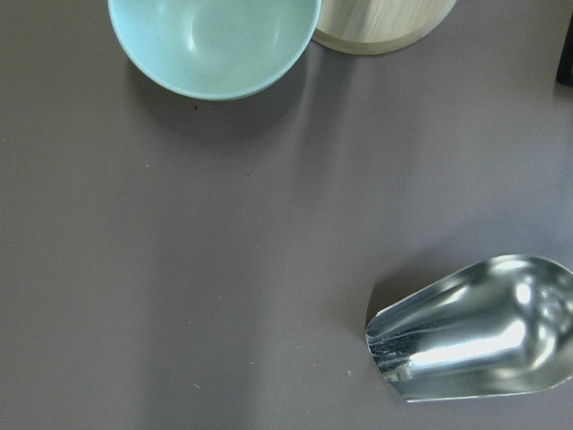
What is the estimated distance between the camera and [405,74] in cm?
31.2

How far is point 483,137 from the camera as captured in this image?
312 millimetres

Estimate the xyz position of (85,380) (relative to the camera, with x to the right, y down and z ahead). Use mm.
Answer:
(-159, 131, 325)

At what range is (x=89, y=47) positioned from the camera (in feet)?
1.042

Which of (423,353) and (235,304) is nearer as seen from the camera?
(423,353)

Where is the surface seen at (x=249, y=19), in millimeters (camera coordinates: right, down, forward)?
(-29, -145, 309)

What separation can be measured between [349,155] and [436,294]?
11.9 cm

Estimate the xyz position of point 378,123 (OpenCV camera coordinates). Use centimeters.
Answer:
(6.9, -6.8, 31.3)

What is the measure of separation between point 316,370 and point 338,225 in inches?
4.47

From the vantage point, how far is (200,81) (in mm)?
295

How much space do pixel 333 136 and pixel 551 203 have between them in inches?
6.76

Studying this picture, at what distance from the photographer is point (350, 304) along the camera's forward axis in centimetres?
31.8

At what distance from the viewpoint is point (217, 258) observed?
0.320 meters

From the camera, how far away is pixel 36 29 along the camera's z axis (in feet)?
1.044

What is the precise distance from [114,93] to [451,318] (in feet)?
0.983

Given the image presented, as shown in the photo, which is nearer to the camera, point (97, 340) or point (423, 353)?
point (423, 353)

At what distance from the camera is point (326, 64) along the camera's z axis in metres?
0.313

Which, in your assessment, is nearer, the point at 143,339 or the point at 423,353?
the point at 423,353

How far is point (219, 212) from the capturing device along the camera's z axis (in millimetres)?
318

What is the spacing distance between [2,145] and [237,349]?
0.243m
